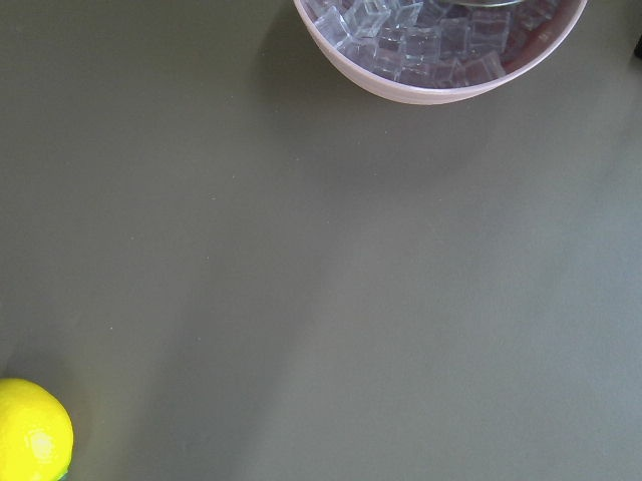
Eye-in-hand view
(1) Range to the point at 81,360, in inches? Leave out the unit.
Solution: 14.7
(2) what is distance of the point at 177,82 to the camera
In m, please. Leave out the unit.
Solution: 0.390
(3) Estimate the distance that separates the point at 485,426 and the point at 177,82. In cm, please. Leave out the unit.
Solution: 37.6
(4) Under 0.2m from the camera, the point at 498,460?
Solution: No
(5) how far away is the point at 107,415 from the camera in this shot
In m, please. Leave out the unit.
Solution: 0.370
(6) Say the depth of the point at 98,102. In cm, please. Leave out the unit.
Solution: 38.9
